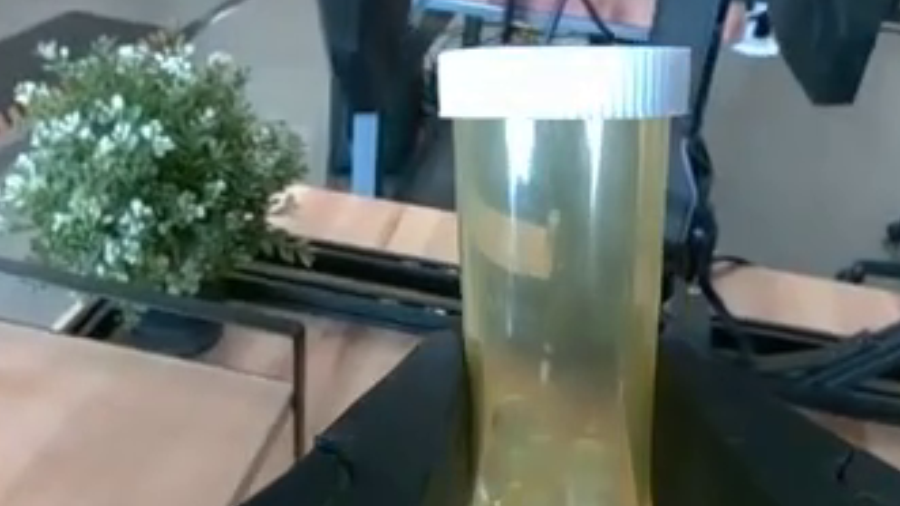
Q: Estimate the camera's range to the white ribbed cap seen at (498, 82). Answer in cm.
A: roughly 9.4 centimeters
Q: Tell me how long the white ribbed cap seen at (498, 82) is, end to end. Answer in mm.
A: roughly 28 millimeters
